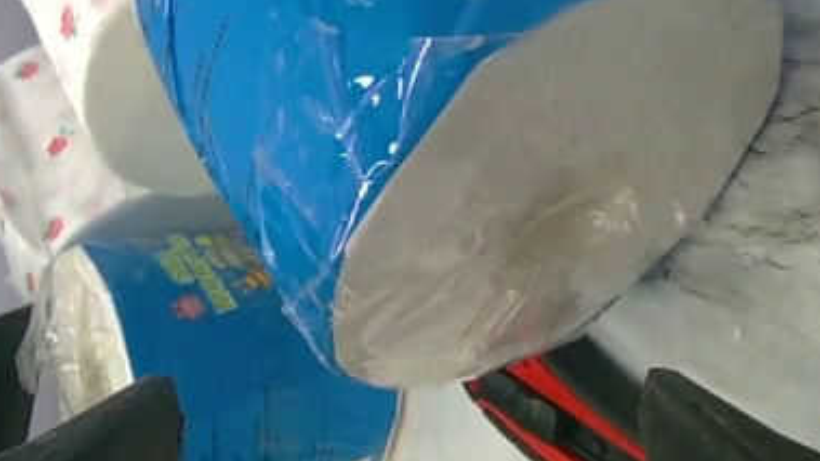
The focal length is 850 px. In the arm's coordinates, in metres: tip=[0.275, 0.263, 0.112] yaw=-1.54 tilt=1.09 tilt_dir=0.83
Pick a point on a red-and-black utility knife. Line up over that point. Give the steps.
Red-and-black utility knife: at (563, 403)
Where the gripper would land: (739, 308)
Offset right in the image ≈ -0.041 m
Offset up in the image ≈ -0.033 m
Image right, in the arm's axes = (cos(yaw), sin(yaw)) = (cos(-1.54), sin(-1.54)) = (0.031, -1.000)
Image up, in the arm's axes = (-sin(yaw), cos(yaw)) = (1.000, 0.031)
Move = offset right × image right + offset up × image up = -0.041 × (0.031, -1.000) + (-0.033) × (1.000, 0.031) = (-0.034, 0.040) m
Goal = tip + move = (0.275, 0.263) + (-0.034, 0.040) = (0.241, 0.303) m
Distance to move = √((-0.034)² + 0.040²) = 0.052 m
Lined up to begin with (within 0.02 m)? 0.052 ≥ 0.02, so no
